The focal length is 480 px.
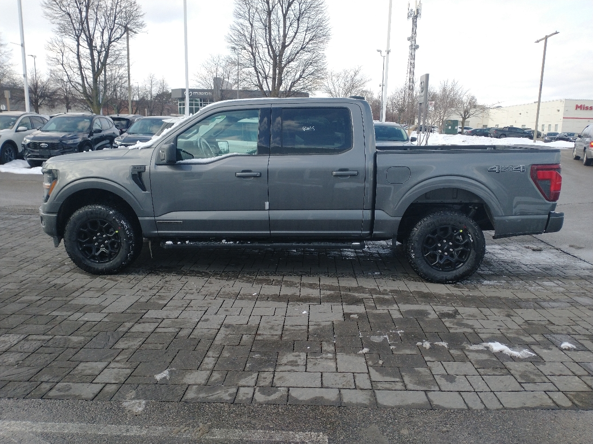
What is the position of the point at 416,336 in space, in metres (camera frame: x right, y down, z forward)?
(1.03, 0.99, 4.12)

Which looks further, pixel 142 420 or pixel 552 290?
pixel 552 290

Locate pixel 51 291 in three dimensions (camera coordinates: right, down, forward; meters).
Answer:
(-2.65, 0.76, 5.20)

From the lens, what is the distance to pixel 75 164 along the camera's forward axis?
5.60 metres

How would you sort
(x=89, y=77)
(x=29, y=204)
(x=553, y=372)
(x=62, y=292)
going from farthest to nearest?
(x=89, y=77) > (x=29, y=204) > (x=62, y=292) > (x=553, y=372)

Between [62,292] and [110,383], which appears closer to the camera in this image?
[110,383]

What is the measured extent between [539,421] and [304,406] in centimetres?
145

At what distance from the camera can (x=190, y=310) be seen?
4.70 m

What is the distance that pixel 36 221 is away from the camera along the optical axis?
28.9 ft

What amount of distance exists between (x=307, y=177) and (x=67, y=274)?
10.3ft

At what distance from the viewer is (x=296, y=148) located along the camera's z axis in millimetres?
5441

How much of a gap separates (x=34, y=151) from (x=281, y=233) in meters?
12.8

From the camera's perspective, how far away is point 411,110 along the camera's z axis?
36531 mm

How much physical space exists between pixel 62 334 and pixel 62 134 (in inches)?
520

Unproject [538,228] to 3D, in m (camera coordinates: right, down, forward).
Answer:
(2.75, 0.08, 5.45)

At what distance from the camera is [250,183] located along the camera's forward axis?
5395 mm

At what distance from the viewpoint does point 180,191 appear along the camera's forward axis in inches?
216

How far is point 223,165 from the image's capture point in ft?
17.7

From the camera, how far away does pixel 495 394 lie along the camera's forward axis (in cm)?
326

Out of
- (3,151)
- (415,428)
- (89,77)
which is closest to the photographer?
(415,428)

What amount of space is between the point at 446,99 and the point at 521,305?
47059mm

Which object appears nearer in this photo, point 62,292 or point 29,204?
point 62,292

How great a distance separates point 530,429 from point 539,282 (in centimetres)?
325
